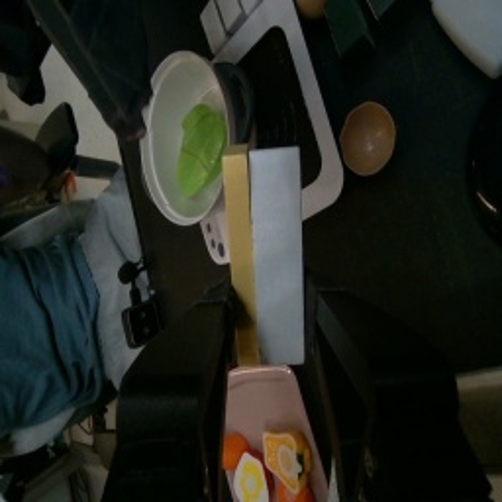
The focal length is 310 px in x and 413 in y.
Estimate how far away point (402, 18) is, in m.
0.24
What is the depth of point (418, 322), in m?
0.26
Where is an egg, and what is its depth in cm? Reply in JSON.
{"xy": [367, 140], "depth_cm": 25.6}
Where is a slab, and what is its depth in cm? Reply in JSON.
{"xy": [265, 246], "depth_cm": 12.2}
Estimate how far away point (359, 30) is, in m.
0.24
